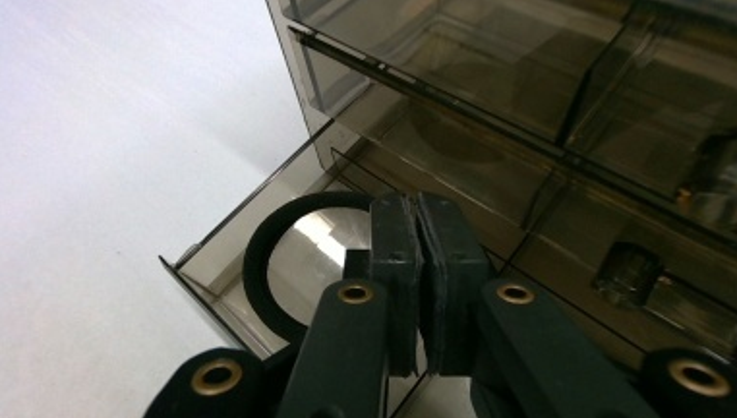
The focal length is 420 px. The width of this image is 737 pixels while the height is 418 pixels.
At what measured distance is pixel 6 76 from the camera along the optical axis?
0.24m

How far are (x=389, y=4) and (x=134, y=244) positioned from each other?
0.14 meters

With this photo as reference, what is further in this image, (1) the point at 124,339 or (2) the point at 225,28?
(2) the point at 225,28

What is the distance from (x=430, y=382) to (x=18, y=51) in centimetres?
29.7

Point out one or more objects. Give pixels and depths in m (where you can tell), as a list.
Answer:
- open drawer (225,258): 0.141 m
- black ring (283,258)

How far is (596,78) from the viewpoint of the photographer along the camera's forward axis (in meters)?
0.07

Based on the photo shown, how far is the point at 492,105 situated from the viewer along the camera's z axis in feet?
0.28

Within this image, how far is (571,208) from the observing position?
0.292 feet

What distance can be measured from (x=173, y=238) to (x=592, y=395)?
0.16 meters

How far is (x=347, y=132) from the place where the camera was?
0.14 m

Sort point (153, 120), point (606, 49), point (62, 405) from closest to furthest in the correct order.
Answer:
point (606, 49) → point (62, 405) → point (153, 120)

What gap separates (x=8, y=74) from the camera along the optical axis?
23.8 cm

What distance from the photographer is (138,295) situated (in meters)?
0.15

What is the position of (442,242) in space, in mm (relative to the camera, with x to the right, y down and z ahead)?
(14, 7, 82)

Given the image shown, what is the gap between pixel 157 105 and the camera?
8.23 inches

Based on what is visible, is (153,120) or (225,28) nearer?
(153,120)

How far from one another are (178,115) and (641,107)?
7.74 inches

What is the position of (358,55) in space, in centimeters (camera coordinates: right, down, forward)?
(-0.2, -3.8, 10.3)
